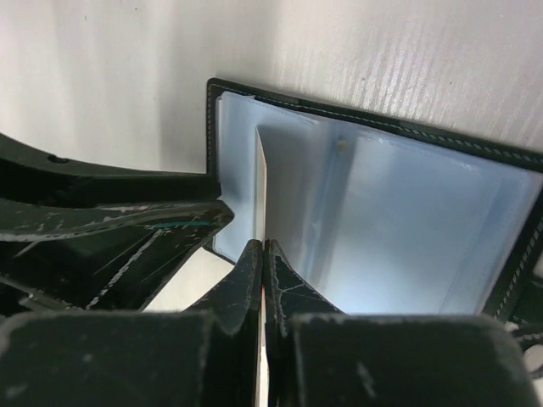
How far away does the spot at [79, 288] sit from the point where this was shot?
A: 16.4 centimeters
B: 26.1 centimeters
A
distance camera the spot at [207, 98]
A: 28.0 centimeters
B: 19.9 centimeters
B
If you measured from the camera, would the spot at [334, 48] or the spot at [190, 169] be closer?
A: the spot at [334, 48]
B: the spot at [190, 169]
A
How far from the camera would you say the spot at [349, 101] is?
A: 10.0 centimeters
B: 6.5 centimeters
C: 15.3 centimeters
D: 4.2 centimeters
C
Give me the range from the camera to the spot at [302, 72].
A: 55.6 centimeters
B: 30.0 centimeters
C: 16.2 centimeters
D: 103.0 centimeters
C
